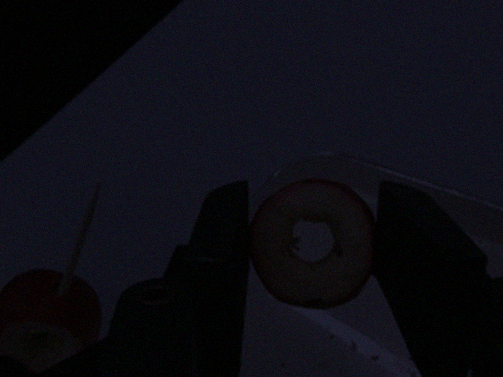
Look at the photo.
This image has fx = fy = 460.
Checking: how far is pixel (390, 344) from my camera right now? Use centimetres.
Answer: about 18.4 cm
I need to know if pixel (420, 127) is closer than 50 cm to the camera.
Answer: yep
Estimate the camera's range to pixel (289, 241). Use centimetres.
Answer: about 8.4 cm
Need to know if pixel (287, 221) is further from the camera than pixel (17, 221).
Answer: nope
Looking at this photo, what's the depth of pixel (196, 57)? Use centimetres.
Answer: about 43.8 cm
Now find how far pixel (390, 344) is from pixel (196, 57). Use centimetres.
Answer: about 33.5 cm
